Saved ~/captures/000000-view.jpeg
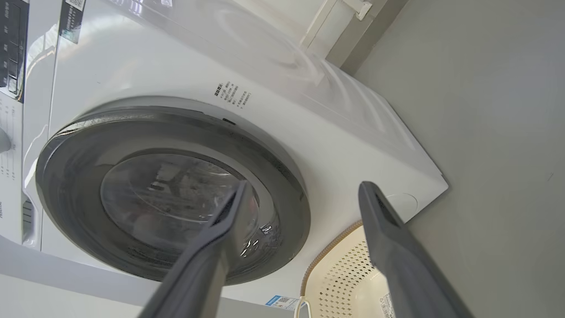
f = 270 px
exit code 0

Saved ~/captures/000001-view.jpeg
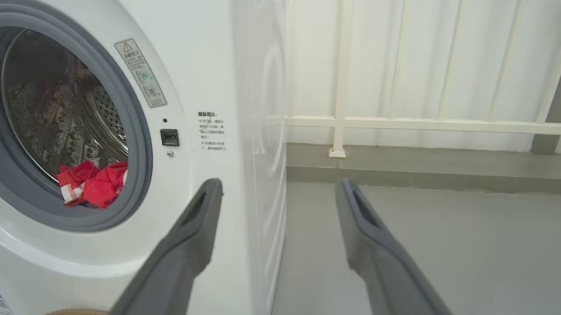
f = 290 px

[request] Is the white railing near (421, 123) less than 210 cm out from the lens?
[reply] yep
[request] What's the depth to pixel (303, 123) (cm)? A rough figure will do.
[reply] Around 129 cm.
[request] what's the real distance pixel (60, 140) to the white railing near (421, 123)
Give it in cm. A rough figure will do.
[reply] Looks like 126 cm.
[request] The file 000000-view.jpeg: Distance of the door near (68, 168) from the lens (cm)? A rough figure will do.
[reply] 43 cm, roughly.
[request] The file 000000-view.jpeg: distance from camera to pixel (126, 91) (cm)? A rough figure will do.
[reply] That's 40 cm.
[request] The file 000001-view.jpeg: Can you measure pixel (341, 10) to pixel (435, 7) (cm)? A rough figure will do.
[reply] Best guess: 37 cm.
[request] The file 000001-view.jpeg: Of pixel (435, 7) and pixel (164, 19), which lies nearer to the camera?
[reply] Pixel (164, 19), I think.
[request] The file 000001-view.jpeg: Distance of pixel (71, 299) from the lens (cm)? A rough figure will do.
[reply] Maybe 49 cm.
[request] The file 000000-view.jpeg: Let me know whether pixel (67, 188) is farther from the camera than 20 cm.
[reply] yep
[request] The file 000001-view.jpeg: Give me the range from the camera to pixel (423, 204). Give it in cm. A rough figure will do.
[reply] Pixel (423, 204) sits about 108 cm away.
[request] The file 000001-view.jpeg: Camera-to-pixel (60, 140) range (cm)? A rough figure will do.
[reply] That's 67 cm.
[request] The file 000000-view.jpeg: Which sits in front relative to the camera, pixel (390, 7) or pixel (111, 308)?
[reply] It looks like pixel (390, 7) is nearer.
